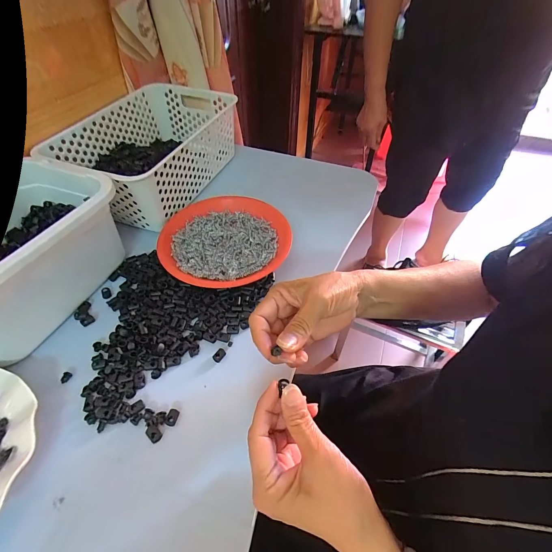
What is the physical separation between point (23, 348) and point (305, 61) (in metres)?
1.463

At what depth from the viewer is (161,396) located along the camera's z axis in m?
0.318

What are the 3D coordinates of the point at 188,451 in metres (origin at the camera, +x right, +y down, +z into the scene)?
(-0.083, 0.167, 0.285)

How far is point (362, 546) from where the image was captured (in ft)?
0.656

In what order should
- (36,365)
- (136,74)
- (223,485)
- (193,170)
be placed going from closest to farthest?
(223,485) < (36,365) < (193,170) < (136,74)

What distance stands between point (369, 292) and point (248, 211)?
0.887 ft

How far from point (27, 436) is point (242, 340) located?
0.716 feet

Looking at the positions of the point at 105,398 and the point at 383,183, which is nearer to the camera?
the point at 105,398

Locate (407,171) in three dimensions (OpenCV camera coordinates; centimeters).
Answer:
(45.7, -36.5, 104.1)

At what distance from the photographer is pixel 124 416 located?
301mm

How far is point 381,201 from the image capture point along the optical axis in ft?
3.738

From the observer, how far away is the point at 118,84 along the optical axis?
0.548 meters

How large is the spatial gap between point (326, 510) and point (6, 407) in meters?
0.314

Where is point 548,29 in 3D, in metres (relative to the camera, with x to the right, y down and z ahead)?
(0.510, -0.460, 0.559)

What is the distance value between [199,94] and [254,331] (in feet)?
1.717

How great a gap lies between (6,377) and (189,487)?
0.222 metres

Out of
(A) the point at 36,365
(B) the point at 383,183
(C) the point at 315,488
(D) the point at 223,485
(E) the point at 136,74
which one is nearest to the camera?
(C) the point at 315,488

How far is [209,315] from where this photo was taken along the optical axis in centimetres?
38.3

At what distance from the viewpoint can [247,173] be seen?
63.8cm

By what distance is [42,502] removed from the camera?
0.825 feet

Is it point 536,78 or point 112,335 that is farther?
point 536,78

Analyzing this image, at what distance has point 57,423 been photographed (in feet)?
0.960

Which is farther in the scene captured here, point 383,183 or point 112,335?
point 383,183
